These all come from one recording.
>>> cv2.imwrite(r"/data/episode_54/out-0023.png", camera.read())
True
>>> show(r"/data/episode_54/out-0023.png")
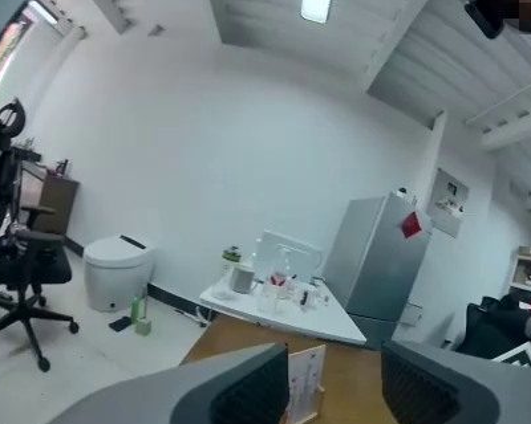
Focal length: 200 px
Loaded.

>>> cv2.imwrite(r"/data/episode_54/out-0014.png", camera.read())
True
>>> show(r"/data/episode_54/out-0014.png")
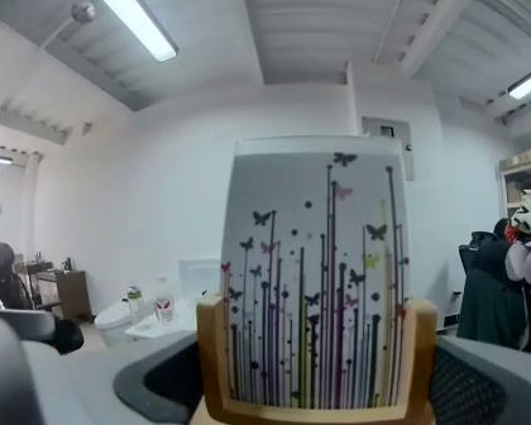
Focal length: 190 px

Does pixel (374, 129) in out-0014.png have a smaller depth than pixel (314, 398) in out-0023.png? No.
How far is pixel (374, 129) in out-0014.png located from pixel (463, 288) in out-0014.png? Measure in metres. 1.98 m.
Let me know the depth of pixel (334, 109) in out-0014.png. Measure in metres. 1.80 m.
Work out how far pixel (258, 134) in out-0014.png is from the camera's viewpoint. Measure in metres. 1.91 m.
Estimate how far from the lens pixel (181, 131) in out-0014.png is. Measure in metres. 2.11 m.
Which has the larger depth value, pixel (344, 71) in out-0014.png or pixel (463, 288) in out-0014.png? Pixel (344, 71) in out-0014.png.
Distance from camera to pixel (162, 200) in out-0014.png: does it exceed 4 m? No.
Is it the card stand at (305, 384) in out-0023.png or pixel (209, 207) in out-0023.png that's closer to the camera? The card stand at (305, 384) in out-0023.png.
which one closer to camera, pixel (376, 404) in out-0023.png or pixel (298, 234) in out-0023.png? Pixel (376, 404) in out-0023.png.
